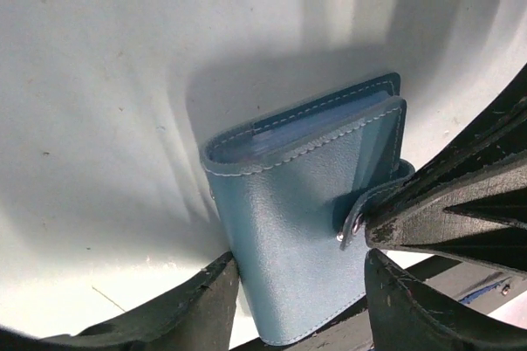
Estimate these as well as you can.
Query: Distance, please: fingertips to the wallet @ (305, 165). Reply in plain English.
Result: The distance separating the wallet @ (305, 165) from the fingertips is 4.5 cm.
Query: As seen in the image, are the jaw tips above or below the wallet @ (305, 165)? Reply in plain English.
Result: In the image, the jaw tips are below the wallet @ (305, 165).
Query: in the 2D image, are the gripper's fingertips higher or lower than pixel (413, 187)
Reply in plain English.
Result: In the 2D image, the gripper's fingertips appear lower than pixel (413, 187).
